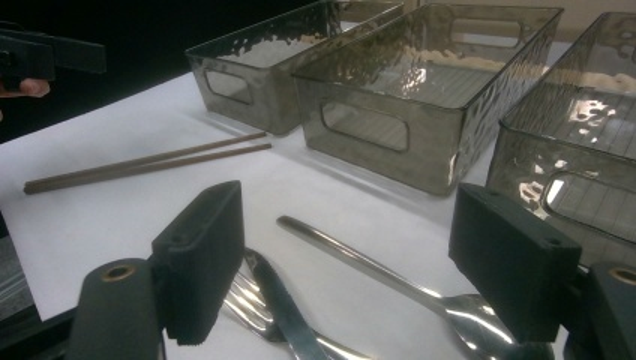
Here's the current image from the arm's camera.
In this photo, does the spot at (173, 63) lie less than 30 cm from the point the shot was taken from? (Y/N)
N

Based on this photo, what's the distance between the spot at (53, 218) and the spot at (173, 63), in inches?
Around 17.6 in.

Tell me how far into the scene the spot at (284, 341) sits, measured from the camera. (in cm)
It's about 18.0 cm away.

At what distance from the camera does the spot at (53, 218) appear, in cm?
It's roughly 29.5 cm from the lens.

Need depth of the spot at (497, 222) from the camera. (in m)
Roughly 0.071 m.

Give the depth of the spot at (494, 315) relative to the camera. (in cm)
Somewhere near 17.6 cm.

